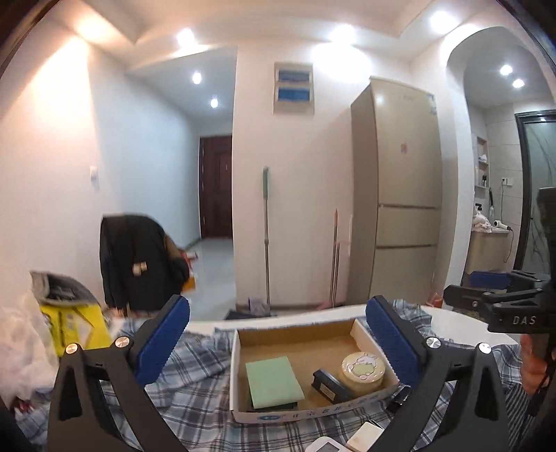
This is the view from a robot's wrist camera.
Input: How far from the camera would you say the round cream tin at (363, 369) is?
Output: About 0.25m from the camera.
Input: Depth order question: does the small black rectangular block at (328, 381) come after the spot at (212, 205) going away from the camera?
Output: Nope.
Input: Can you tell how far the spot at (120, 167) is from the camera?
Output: About 1.70m from the camera.
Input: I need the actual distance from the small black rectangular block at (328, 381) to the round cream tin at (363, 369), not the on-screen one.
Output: They're about 0.05m apart.
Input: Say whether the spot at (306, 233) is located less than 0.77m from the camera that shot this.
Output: Nope.
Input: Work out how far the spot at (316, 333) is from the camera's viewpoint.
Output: About 0.39m from the camera.
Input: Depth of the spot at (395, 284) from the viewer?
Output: That's 1.24m.
